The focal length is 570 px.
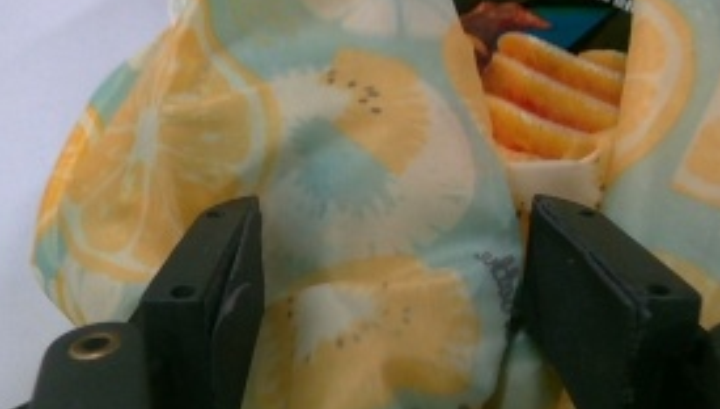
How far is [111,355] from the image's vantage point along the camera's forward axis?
2.48 inches

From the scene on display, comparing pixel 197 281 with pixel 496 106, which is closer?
pixel 197 281

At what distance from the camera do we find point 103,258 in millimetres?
96

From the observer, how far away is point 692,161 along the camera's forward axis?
0.10 m

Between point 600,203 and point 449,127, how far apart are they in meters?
0.03

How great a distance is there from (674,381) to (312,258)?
0.05m

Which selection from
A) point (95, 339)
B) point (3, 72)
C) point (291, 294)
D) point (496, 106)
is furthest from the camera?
point (3, 72)

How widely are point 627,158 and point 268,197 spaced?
6.4cm

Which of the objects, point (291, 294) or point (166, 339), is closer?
point (166, 339)

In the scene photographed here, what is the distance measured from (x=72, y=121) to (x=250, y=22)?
137 mm

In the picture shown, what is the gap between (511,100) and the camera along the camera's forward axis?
120 mm

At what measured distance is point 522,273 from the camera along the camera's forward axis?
9.6 centimetres

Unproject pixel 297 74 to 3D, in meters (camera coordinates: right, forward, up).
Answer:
(-0.011, 0.101, 0.023)

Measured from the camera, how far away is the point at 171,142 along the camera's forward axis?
0.317 ft

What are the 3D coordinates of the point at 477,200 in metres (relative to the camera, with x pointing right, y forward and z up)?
(0.019, 0.092, 0.001)

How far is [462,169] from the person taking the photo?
0.305ft

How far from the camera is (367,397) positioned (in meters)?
0.08
